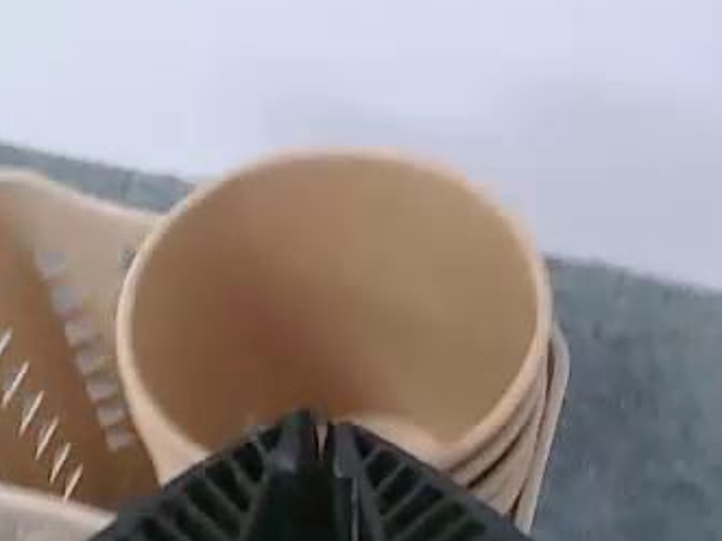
Q1. For this image, determine the depth of the spot at [657, 234].
[A] 19.8 centimetres
[B] 39.3 centimetres
A1. B

Q2. For this image, determine the depth of the spot at [627, 465].
[A] 9.4 centimetres
[B] 35.9 centimetres
[C] 18.4 centimetres
[D] 70.1 centimetres
A2. B

Q3. For this image, determine the depth of the spot at [552, 155].
[A] 10.0 centimetres
[B] 72.9 centimetres
[C] 37.6 centimetres
[D] 19.4 centimetres
A3. C

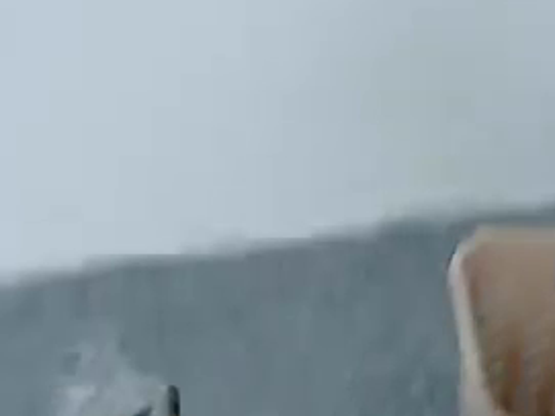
Q4. For this image, determine the depth of the pale wall @ [238, 11].
[A] 77.1 centimetres
[B] 40.3 centimetres
A4. B

Q5. For this image, determine the depth of the spot at [125, 255].
[A] 46.6 centimetres
[B] 22.4 centimetres
A5. A

Q6. For this image, determine the depth of the spot at [494, 199].
[A] 48.0 centimetres
[B] 77.2 centimetres
A6. A

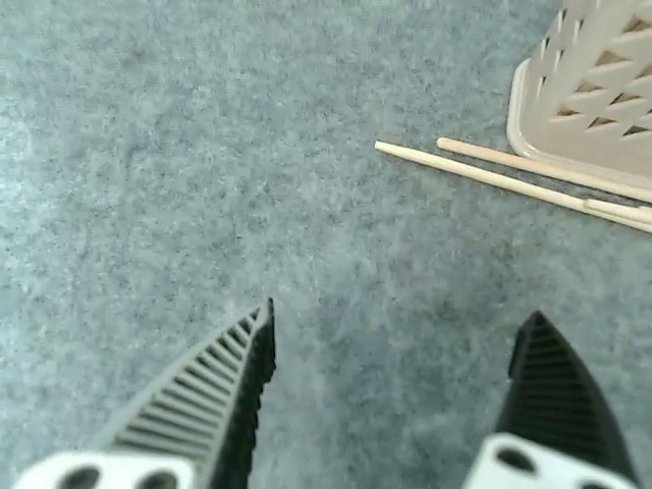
Q7. For this image, determine the depth of the grey table @ [154, 153].
[A] 20.0 centimetres
[B] 30.5 centimetres
[C] 46.4 centimetres
A7. A

Q8. For this image, determine the depth of the spot at [248, 188].
[A] 19.5 centimetres
[B] 36.7 centimetres
A8. A

Q9. For this image, determine the depth of the spot at [284, 67].
[A] 21.8 centimetres
[B] 47.6 centimetres
A9. A

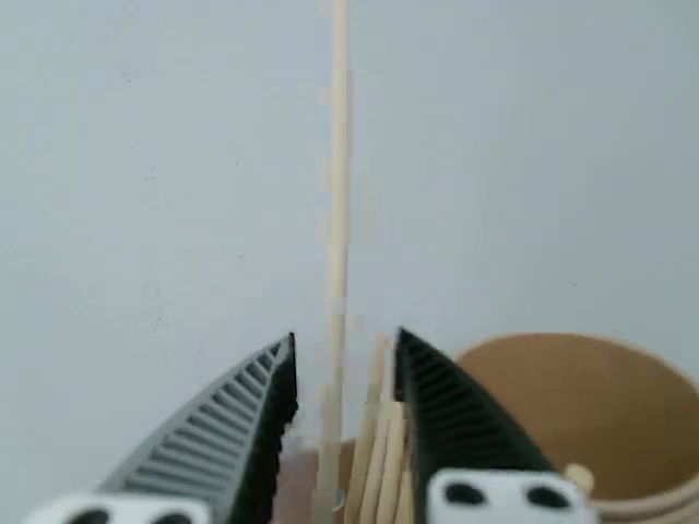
Q10. For this image, determine the depth of the pale wall @ [545, 164].
[A] 44.3 centimetres
[B] 30.0 centimetres
A10. B

Q11. For this image, determine the depth of the spot at [154, 226].
[A] 45.5 centimetres
[B] 27.2 centimetres
[C] 16.2 centimetres
[D] 9.7 centimetres
A11. B

Q12. For this image, determine the depth of the spot at [118, 389].
[A] 63.3 centimetres
[B] 30.7 centimetres
A12. B

